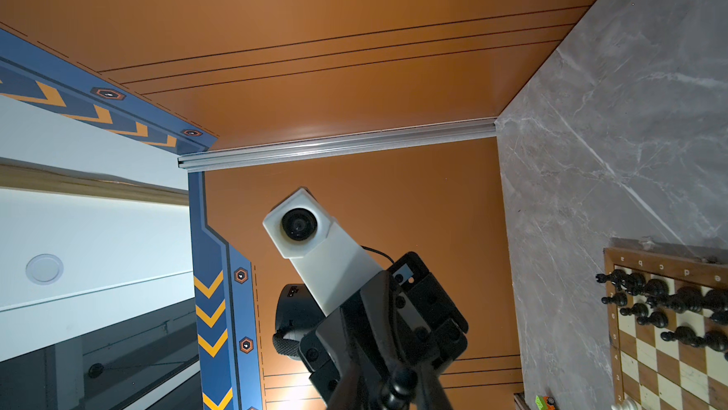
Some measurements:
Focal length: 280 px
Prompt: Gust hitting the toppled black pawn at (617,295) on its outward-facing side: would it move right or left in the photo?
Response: Left.

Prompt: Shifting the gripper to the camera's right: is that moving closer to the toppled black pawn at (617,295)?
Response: Yes.

